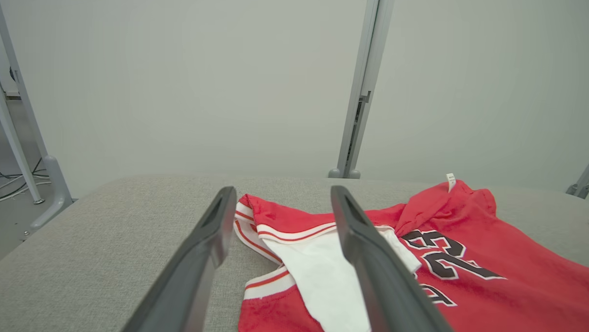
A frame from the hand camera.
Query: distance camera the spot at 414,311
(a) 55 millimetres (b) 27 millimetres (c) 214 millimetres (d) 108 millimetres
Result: a
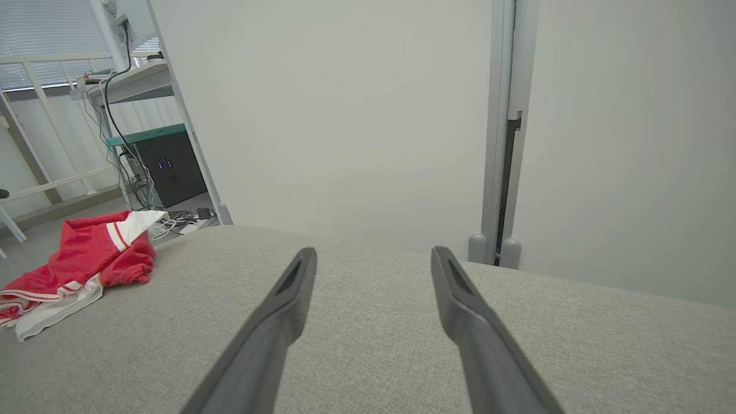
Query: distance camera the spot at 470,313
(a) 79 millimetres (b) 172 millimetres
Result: a
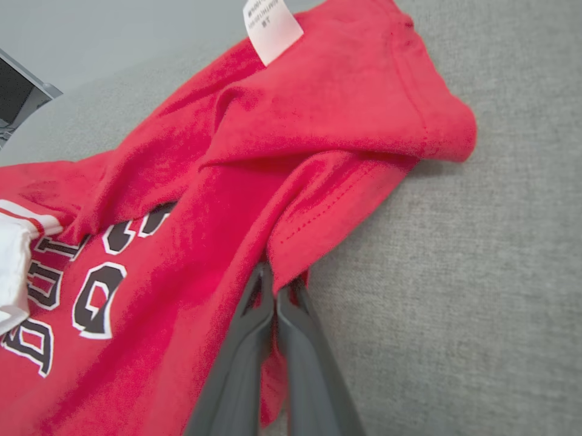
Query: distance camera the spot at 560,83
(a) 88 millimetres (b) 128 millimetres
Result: b
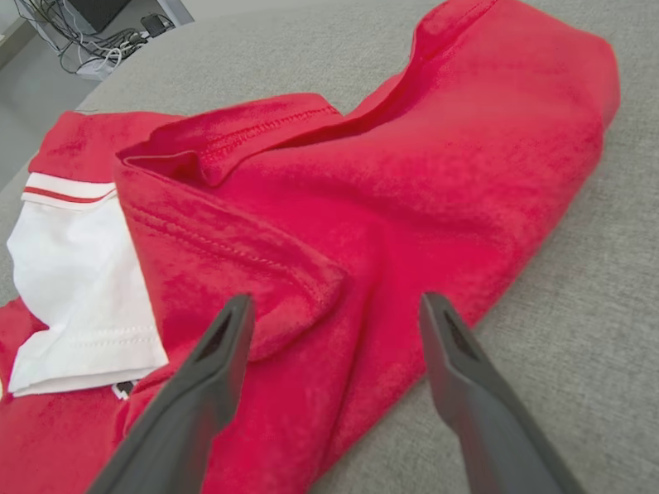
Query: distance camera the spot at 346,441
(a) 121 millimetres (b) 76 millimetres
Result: a
